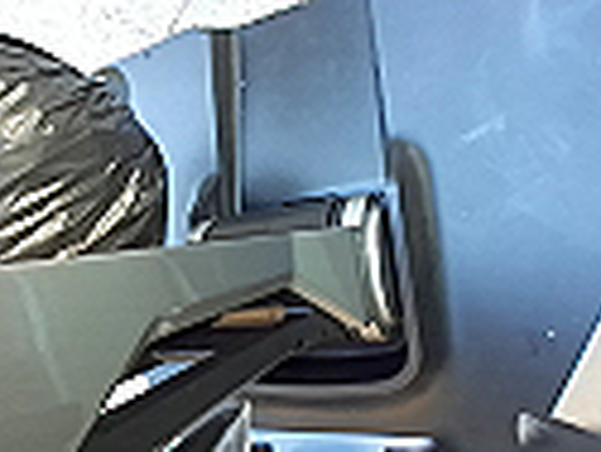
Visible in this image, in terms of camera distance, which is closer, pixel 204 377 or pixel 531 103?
pixel 204 377

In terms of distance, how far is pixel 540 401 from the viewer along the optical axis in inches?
13.07

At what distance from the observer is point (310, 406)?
0.394m

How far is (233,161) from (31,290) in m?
0.397

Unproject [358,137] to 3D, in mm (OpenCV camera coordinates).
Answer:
(59, -90, 435)

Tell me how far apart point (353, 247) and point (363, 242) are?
0.013 meters

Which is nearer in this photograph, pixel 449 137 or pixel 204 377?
pixel 204 377

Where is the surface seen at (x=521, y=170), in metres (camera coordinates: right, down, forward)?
(0.185, -0.046, 0.353)

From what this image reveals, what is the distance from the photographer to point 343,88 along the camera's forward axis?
1.482 feet

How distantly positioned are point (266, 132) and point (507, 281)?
11.72 inches

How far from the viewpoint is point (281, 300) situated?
0.274m

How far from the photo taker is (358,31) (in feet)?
1.472

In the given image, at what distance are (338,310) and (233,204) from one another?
0.239 m

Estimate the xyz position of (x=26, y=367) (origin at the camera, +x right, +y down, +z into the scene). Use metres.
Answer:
(-0.069, 0.036, 0.115)

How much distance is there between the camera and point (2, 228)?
9.42 inches

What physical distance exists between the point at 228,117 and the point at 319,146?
12.2 centimetres

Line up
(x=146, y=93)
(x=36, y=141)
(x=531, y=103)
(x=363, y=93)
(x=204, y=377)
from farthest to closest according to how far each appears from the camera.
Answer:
(x=146, y=93), (x=363, y=93), (x=531, y=103), (x=36, y=141), (x=204, y=377)

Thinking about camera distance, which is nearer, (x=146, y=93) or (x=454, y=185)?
(x=454, y=185)

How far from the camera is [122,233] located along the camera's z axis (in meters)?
0.276

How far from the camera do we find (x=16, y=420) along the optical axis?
11.2 cm

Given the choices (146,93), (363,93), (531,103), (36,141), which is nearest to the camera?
(36,141)

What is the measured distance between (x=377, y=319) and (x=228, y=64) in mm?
358

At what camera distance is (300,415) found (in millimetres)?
402
